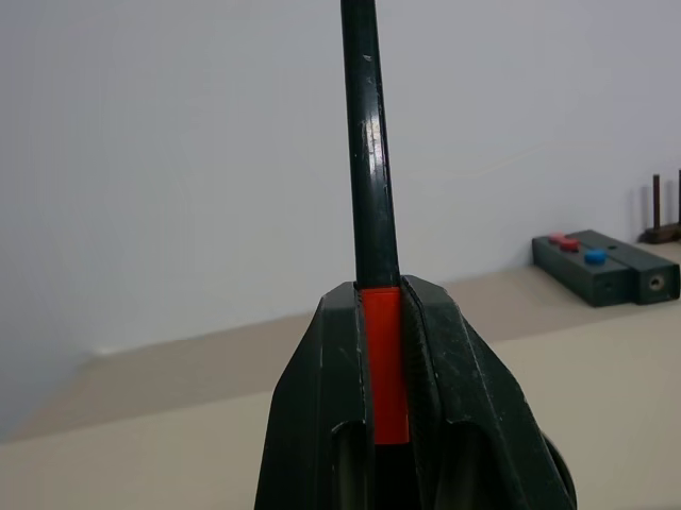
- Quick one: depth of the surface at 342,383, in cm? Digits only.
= 6.4
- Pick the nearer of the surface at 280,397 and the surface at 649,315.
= surface at 280,397
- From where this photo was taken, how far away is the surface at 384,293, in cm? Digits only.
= 9.2
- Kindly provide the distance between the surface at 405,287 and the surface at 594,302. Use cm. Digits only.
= 44.0
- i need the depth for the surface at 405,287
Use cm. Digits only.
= 9.3
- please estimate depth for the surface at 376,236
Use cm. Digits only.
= 9.5
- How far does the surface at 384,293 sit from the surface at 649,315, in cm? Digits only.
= 43.5
